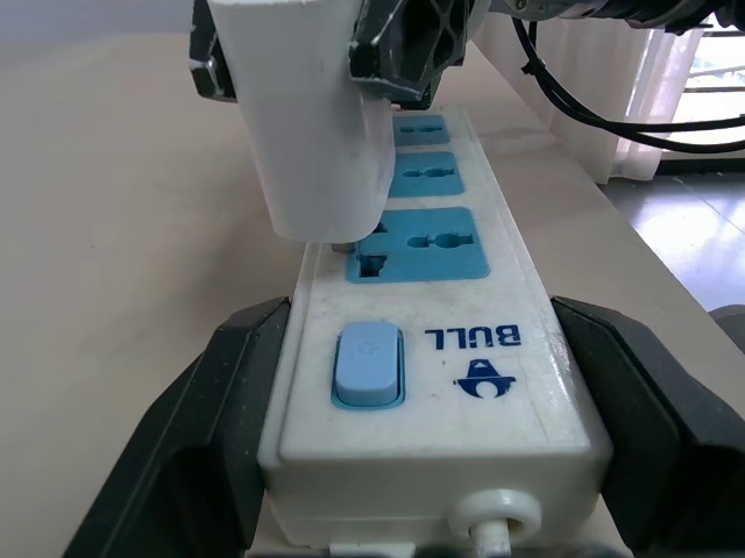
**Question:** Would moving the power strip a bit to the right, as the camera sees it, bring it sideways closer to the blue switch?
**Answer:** No.

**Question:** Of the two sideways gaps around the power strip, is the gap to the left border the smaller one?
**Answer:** No.

